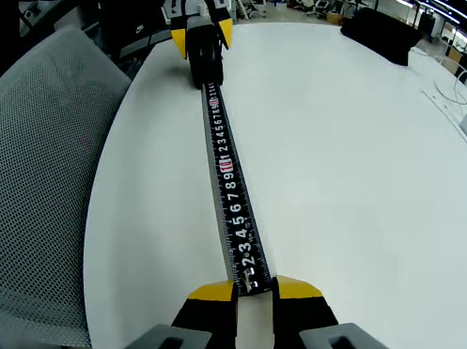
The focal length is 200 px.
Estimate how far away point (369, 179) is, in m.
0.162
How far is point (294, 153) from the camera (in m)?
0.181
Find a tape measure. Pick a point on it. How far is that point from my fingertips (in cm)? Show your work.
Where the fingertips would meet: at (255, 276), depth ≈ 12.5 cm
Tape measure: at (240, 237), depth ≈ 13.5 cm
Forward = object depth - fingertip depth = 13.5 - 12.5 = 1.0 cm
Right of the fingertips ≈ -1.1 cm
Down from the fingertips ≈ -2.6 cm
Distance = √(forward² + right² + down²) = √(1.0² + (-1.1)² + (-2.6)²) = 3.0 cm
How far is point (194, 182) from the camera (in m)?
0.170
